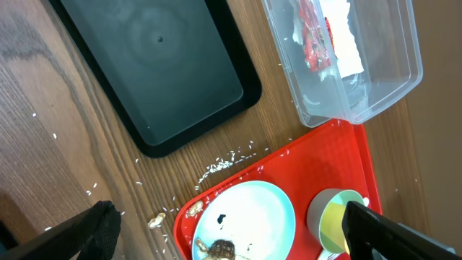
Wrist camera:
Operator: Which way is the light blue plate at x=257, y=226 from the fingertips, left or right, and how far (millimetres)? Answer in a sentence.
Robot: Seen from the wrist camera, the light blue plate at x=257, y=226 is offset from the fingertips by 44 millimetres right.
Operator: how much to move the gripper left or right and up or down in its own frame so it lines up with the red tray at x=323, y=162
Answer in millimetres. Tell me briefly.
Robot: Shift 177 millimetres right and 181 millimetres down.
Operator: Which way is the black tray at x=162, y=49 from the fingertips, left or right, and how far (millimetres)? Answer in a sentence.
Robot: Seen from the wrist camera, the black tray at x=162, y=49 is offset from the fingertips by 92 millimetres left.
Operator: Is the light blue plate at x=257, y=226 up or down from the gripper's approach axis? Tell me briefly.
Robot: You'd move down.
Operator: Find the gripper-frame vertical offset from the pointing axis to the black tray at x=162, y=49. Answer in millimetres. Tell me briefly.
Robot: Move the gripper 31 millimetres up.
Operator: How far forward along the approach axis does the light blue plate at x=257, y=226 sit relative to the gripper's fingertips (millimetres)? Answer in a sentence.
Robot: The approach-axis offset between the TCP and the light blue plate at x=257, y=226 is 211 millimetres.
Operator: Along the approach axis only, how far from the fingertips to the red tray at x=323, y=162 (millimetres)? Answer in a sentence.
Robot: The forward offset of the red tray at x=323, y=162 from the gripper's fingertips along the tool axis is 307 millimetres.
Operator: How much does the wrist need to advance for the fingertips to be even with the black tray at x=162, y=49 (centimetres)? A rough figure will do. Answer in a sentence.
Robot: To be level with the black tray at x=162, y=49, the gripper must still advance 26 centimetres.
